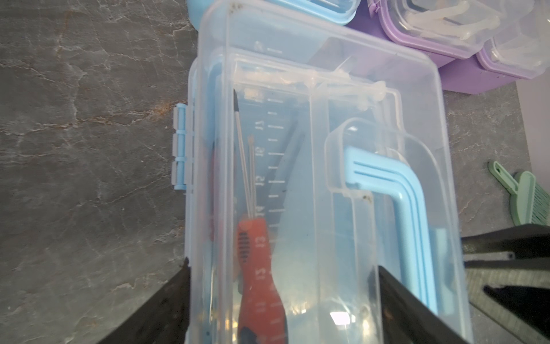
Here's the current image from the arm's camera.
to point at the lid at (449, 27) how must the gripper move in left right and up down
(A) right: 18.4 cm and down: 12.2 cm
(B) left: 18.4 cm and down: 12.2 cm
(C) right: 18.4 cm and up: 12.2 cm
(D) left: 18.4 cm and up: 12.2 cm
(C)
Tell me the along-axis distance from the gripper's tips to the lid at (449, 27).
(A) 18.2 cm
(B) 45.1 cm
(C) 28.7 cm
(A)
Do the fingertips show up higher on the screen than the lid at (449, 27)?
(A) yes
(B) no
(B)
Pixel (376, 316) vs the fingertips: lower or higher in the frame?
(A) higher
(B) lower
(B)
